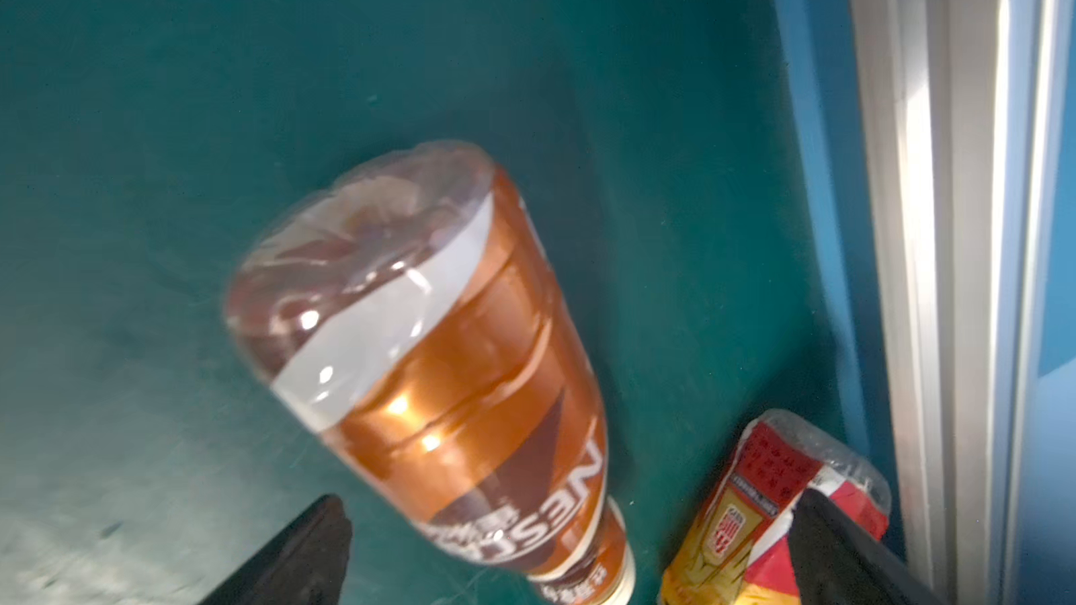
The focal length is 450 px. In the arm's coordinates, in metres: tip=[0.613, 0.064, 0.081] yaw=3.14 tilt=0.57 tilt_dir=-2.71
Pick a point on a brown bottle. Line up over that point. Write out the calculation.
Brown bottle: pixel (398, 320)
Spot straight below the gripper: (550, 490)
Offset right in the picture ~ -0.029 m
Offset up in the picture ~ 0.043 m
Picture right, in the arm's axes = (cos(yaw), sin(yaw)) = (cos(3.14), sin(3.14)) = (-1.000, 0.002)
Picture up, in the arm's axes = (-sin(yaw), cos(yaw)) = (-0.002, -1.000)
Move = offset right * picture right + offset up * picture up = -0.029 * (-1.000, 0.002) + 0.043 * (-0.002, -1.000) = (0.029, -0.043) m
Goal = tip + move = (0.613, 0.064) + (0.029, -0.043) = (0.642, 0.021) m
Length of the move = sqrt(0.029**2 + (-0.043)**2) = 0.052 m
Lined up before the move (within 0.02 m)? 0.052 >= 0.02, so no
